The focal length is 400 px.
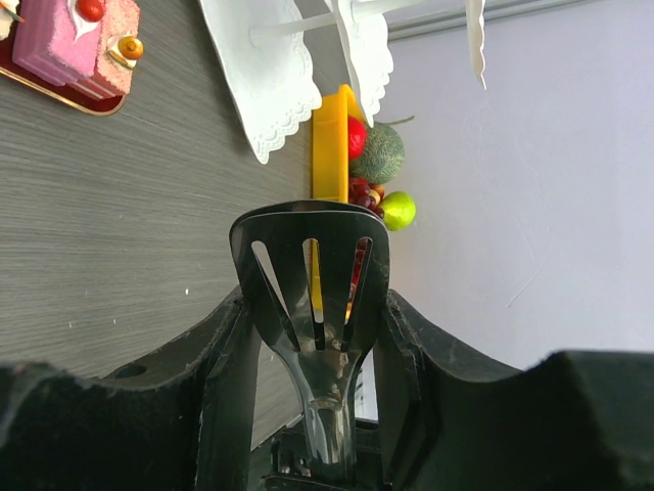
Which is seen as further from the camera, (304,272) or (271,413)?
(271,413)

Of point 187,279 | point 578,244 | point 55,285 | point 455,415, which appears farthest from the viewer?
point 578,244

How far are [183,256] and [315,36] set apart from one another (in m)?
0.519

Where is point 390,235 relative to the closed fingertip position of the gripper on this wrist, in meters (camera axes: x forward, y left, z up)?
(0.716, -0.138, 0.044)

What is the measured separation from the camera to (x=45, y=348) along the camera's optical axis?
0.244m

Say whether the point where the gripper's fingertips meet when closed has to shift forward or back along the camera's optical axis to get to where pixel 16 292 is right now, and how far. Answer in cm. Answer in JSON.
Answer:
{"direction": "forward", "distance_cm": 8.0}

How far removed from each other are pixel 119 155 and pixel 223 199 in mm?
135

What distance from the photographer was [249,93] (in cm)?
47.1

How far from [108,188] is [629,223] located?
81.8 cm

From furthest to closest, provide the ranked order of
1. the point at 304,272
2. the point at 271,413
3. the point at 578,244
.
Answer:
the point at 578,244, the point at 271,413, the point at 304,272

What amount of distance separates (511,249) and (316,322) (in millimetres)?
745

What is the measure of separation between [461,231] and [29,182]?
0.733 metres

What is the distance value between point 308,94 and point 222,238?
292 millimetres

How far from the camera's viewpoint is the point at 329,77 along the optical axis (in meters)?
0.766

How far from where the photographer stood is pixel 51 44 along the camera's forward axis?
0.717 feet

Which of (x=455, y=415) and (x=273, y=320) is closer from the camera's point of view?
(x=455, y=415)

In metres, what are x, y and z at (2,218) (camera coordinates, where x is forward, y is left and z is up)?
(0.224, 0.184, 0.016)

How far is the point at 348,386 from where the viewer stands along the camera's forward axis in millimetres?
147

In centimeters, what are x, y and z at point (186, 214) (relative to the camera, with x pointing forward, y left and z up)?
(37.0, 13.1, 3.1)

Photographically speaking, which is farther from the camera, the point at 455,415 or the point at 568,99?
the point at 568,99

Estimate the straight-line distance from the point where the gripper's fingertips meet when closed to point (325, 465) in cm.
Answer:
9.2

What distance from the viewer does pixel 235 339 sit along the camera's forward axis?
0.094 meters

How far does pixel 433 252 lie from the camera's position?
0.832 meters

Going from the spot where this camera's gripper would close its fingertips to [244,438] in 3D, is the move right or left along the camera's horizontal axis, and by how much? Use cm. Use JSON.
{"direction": "left", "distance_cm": 1.8}

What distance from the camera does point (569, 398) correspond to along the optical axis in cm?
3.5

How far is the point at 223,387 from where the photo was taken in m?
0.079

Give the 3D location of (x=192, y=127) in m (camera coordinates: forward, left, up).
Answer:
(0.380, 0.129, 0.114)
